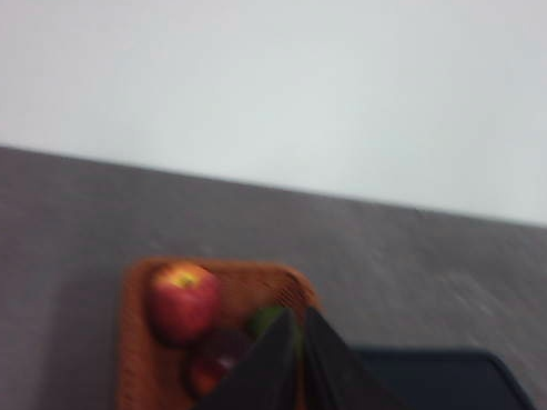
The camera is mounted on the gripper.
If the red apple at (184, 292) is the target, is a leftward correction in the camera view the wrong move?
no
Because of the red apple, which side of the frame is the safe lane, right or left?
right
